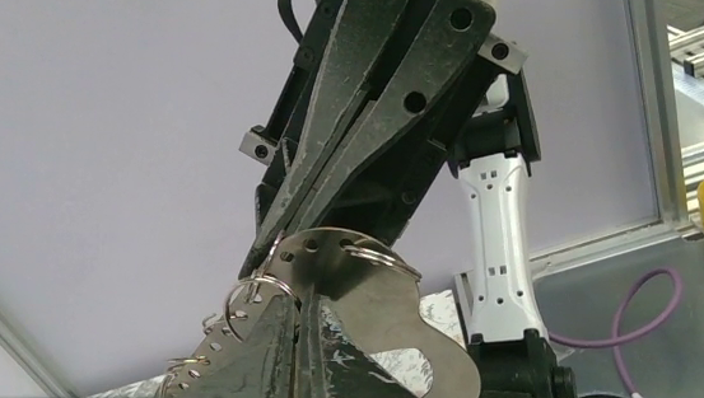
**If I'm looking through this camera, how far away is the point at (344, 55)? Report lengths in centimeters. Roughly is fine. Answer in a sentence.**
From the lens, the point at (344, 55) is about 19 cm away.

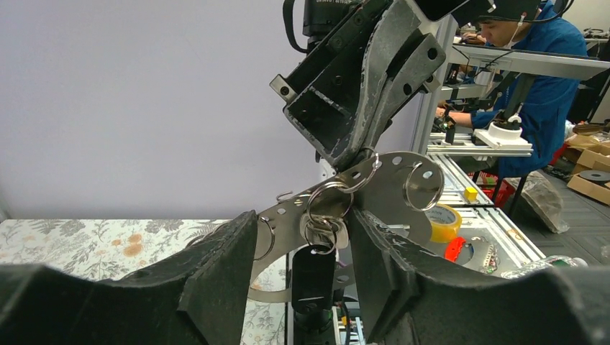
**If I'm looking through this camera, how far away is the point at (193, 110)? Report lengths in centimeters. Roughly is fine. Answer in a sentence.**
From the lens, the point at (193, 110) is about 67 cm away.

